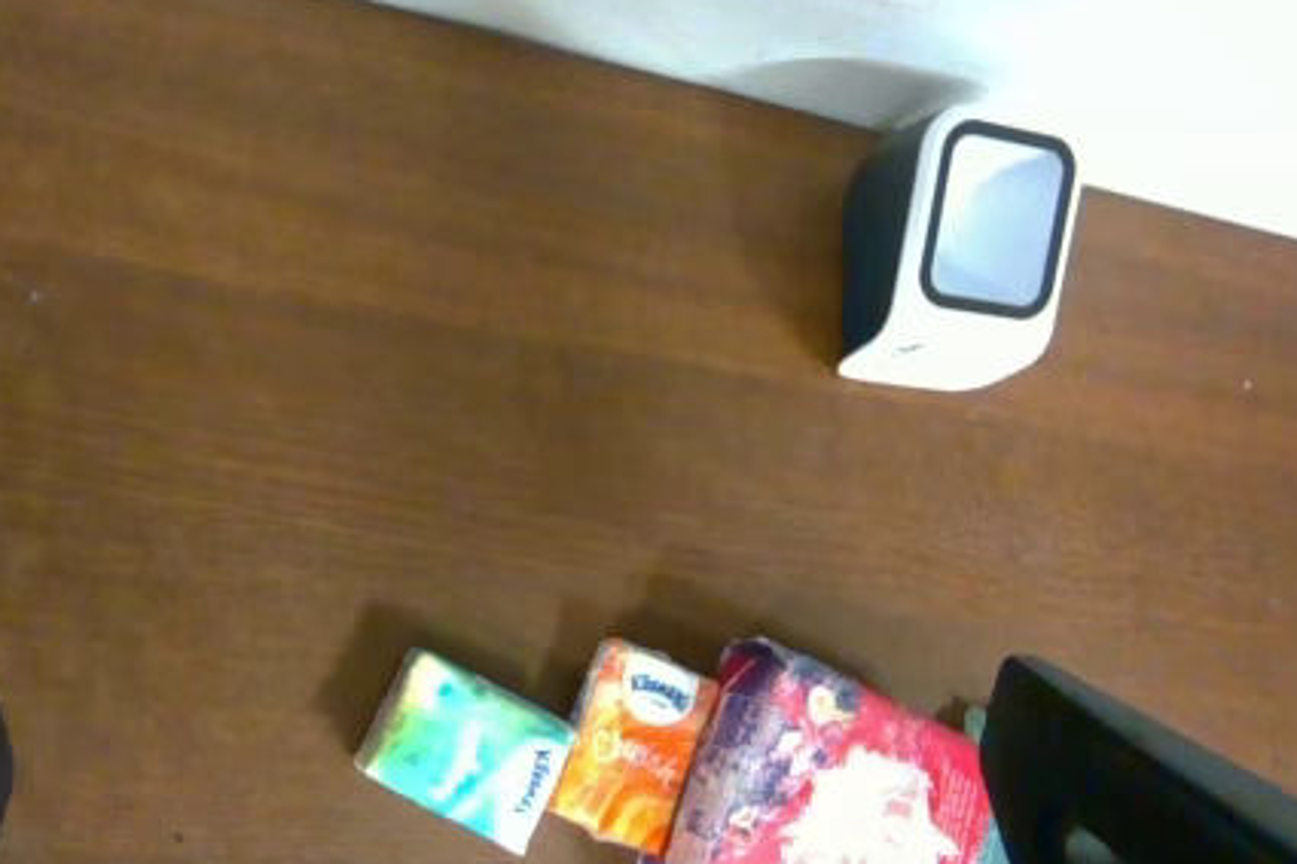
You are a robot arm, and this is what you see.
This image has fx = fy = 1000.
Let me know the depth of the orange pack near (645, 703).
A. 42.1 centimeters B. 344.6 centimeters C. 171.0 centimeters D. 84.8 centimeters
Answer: A
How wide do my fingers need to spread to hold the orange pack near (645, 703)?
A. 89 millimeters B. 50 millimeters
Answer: B
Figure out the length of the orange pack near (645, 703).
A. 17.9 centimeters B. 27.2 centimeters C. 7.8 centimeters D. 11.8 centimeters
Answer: C
